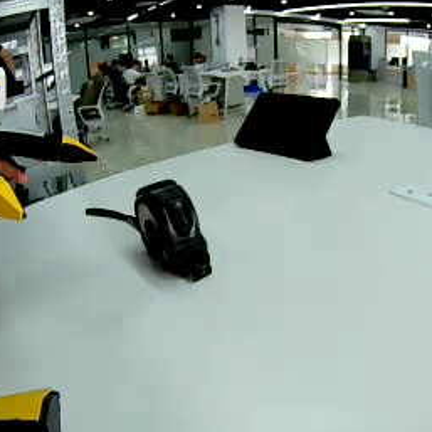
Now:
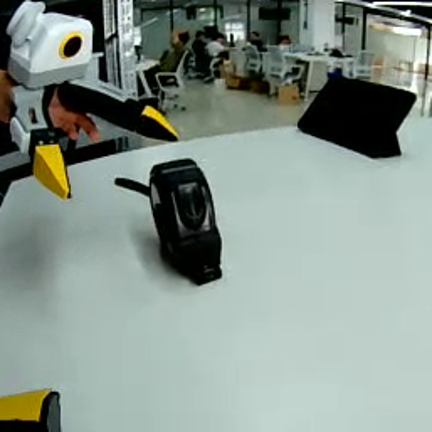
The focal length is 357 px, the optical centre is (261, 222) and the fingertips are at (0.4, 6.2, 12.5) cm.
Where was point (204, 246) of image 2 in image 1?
[194, 249]
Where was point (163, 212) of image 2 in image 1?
[156, 226]
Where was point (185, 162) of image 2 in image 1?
[167, 182]
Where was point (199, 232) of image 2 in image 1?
[188, 238]
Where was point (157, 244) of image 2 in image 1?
[145, 255]
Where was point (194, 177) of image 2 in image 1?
[178, 194]
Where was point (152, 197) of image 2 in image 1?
[139, 216]
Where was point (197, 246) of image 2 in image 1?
[188, 249]
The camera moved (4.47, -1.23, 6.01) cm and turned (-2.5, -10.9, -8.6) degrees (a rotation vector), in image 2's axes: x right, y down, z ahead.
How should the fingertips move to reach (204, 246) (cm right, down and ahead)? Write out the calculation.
Match in image 1: (194, 249)
Lens distortion: small
Corrected for the turn = (194, 249) rotated by (2.5, 10.9, 8.6) degrees = (260, 228)
Parallax in x = 260 − 204 = 56 px
Pixels from centre = 260 − 261 = -1 px
Depth = (focal length × move right − pixels from centre × move ahead) / parallax = (357 × 4.47 − (-1) × 6.01) / 56 = (1595.79 − (-6.01)) / 56 = 1601.8 / 56 = 28.6 cm
Right of the camera = (x − centre x) × depth / focal length = (204 − 261) × 28.6 / 357 = -4.6 cm
Down from the camera = (y − centre y) × depth / focal length = (246 − 222) × 28.6 / 357 = 1.9 cm
From the fingertips = (right, down, depth) − fingertips = (-4.6, 1.9, 28.6) − (0.4, 6.2, 12.5) = (-5.0, -4.3, 16.1) cm
Between the fingers? no
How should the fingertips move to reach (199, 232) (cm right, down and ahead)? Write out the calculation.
Match in image 1: (188, 238)
Lens distortion: small
Corrected for the turn = (188, 238) rotated by (2.5, 10.9, 8.6) degrees = (256, 216)
Parallax in x = 256 − 199 = 57 px
Pixels from centre = 256 − 261 = -5 px
Depth = (focal length × move right − pixels from centre × move ahead) / parallax = (357 × 4.47 − (-5) × 6.01) / 57 = (1595.79 − (-30.05)) / 57 = 1625.84 / 57 = 28.5 cm
Right of the camera = (x − centre x) × depth / focal length = (199 − 261) × 28.5 / 357 = -4.9 cm
Down from the camera = (y − centre y) × depth / focal length = (232 − 222) × 28.5 / 357 = 0.8 cm
From the fingertips = (right, down, depth) − fingertips = (-4.9, 0.8, 28.5) − (0.4, 6.2, 12.5) = (-5.3, -5.4, 16.0) cm
Between the fingers? no
